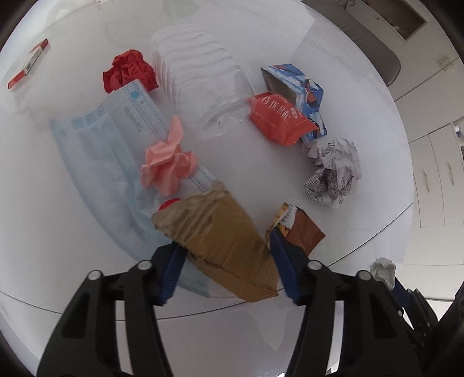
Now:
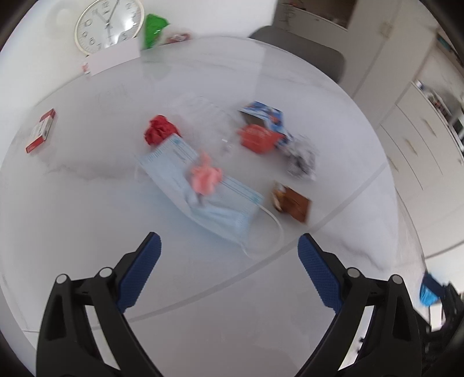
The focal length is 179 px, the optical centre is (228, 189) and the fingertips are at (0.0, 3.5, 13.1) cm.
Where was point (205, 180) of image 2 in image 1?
[164, 168]
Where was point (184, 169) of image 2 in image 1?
[136, 142]
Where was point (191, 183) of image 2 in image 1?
[141, 167]
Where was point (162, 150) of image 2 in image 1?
[109, 104]
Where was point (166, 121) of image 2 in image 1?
[139, 59]
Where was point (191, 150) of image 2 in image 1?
[156, 112]
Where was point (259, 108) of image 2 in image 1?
[293, 75]
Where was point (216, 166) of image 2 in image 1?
[189, 148]
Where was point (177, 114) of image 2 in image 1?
[157, 51]
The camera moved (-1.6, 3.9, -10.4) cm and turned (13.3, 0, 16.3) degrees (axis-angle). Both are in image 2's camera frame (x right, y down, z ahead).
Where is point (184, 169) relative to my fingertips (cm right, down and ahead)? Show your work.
Same point in image 1: (136, 142)
Lens distortion: too large to triangulate
Depth ~ 22.4 cm
Right of the camera = (x - centre x) * depth / focal length = (184 - 228) * 22.4 / 179 = -5.5 cm
Down from the camera = (y - centre y) * depth / focal length = (169 - 189) * 22.4 / 179 = -2.5 cm
Offset = (right, down, depth) - fingertips = (-5.5, -2.5, 22.4) - (0.0, 3.5, 13.1) = (-5.5, -6.0, 9.3) cm
Between the fingers? no
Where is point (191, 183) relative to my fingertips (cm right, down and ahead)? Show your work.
Same point in image 1: (141, 167)
Lens distortion: small
Corrected for the turn = (141, 167) rotated by (-13.3, 0, -16.3) degrees = (143, 234)
Disparity in y = 234 - 183 = 51 px
Pixels from centre = 234 - 189 = 45 px
Depth = (focal length * move down - pixels from centre * move ahead) / disparity = (179 * 3.9 - 45 * (-10.4)) / 51 = (698.1 - (-468)) / 51 = 1166.1 / 51 = 22.9 cm
Right of the camera = (x - centre x) * depth / focal length = (191 - 228) * 22.9 / 179 = -4.7 cm
Down from the camera = (y - centre y) * depth / focal length = (183 - 189) * 22.9 / 179 = -0.8 cm
Offset = (right, down, depth) - fingertips = (-4.7, -0.8, 22.9) - (0.0, 3.5, 13.1) = (-4.7, -4.3, 9.8) cm
Between the fingers? no
